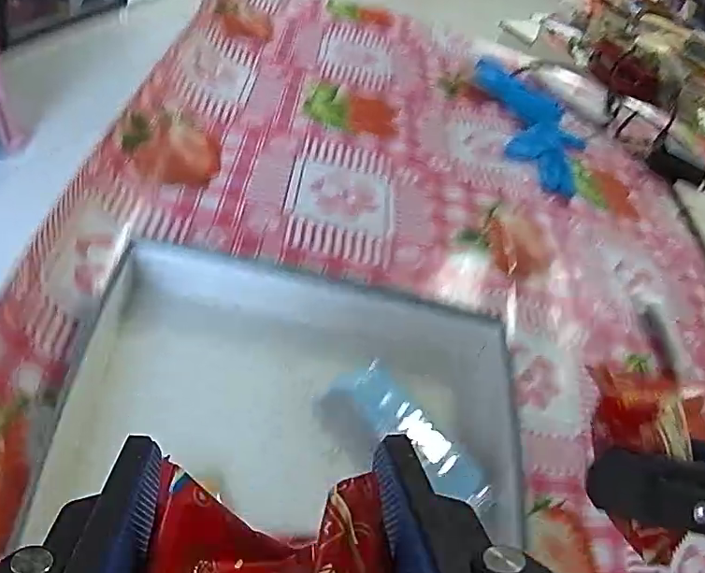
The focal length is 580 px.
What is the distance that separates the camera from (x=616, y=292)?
0.41 meters

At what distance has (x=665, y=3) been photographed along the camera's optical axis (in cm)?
140.8

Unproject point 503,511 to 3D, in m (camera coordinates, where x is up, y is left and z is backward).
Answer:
(-0.102, -0.072, -0.244)

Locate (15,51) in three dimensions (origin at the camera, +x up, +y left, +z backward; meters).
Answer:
(0.669, 0.906, -1.297)

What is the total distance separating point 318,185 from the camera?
0.39 metres

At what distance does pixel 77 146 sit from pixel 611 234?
1068 millimetres

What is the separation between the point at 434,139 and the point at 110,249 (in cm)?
28.6

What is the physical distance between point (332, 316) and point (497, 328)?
0.09 meters

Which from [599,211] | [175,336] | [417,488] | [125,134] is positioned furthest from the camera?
[599,211]

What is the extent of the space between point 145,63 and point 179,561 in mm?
1536

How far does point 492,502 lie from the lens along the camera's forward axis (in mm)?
255

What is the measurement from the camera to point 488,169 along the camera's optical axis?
1.510 ft

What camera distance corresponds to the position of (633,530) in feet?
0.53

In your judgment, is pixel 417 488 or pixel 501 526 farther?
pixel 501 526

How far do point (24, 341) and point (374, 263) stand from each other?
206 millimetres

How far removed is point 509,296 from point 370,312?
4.54 inches

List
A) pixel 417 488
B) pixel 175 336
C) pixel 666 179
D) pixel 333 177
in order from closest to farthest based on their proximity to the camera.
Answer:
pixel 417 488
pixel 175 336
pixel 333 177
pixel 666 179

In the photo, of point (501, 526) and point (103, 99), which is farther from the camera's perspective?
point (103, 99)

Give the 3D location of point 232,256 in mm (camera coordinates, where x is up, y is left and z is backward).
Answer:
(15, 59, -280)

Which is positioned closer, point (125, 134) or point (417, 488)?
point (417, 488)

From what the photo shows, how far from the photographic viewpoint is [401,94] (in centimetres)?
51.2

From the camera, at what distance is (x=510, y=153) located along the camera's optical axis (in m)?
0.48

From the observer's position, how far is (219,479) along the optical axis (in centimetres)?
23.4
